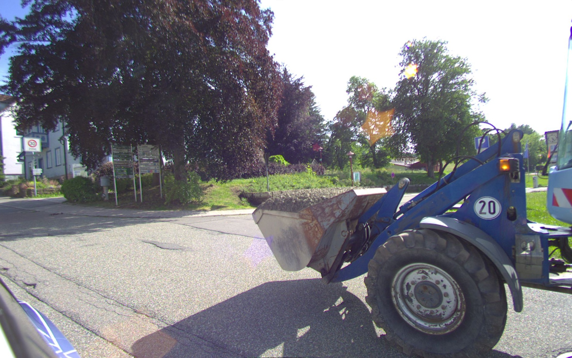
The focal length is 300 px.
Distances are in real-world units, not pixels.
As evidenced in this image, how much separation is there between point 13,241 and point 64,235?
0.97m

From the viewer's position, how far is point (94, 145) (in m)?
14.5

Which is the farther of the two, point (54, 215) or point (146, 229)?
point (54, 215)

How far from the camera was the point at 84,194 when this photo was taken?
14244 mm

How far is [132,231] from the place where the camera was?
27.2 ft

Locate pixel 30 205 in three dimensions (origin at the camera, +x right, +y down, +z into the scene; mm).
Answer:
(-12491, 1356, 14803)

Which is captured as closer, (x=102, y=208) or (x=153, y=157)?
(x=102, y=208)

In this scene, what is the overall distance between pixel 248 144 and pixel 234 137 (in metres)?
1.30

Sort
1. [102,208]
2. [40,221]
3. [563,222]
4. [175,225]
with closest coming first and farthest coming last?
[563,222] → [175,225] → [40,221] → [102,208]

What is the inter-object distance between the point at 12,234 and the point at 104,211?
456 cm

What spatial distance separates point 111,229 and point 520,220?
9.36m

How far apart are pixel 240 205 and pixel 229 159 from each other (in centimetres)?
252

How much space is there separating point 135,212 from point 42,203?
24.2 feet

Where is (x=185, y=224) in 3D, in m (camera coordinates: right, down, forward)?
(-3.06, 1.44, 9.47)

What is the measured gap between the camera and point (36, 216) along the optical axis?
37.4ft

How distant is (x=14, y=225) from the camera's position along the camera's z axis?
9530 millimetres

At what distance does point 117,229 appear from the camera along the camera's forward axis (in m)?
8.54

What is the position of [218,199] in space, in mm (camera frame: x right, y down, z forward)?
(-3248, 1062, 15403)

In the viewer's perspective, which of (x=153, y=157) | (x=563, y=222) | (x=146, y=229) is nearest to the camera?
(x=563, y=222)

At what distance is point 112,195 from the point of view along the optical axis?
16.3 metres

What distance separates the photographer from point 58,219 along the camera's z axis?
10555mm

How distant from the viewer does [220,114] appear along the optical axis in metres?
12.1

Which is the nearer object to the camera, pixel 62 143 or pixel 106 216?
pixel 106 216
